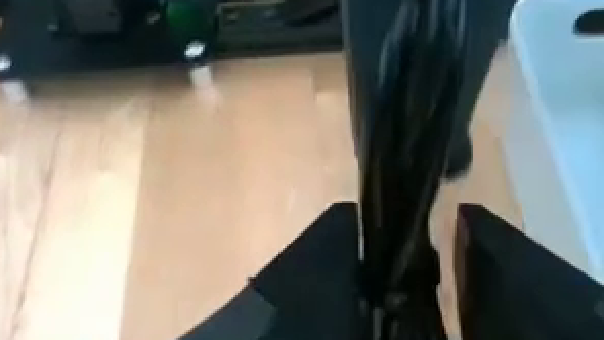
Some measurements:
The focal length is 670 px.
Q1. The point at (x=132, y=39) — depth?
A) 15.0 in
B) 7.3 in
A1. A) 15.0 in

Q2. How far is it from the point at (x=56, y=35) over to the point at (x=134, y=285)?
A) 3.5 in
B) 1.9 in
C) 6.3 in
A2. C) 6.3 in

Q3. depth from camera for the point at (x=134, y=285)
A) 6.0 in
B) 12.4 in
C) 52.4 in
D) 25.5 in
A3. B) 12.4 in

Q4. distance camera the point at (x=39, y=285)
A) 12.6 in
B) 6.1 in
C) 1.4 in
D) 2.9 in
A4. A) 12.6 in

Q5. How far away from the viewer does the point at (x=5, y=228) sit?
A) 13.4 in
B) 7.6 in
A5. A) 13.4 in

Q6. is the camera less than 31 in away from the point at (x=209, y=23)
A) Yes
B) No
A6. A) Yes

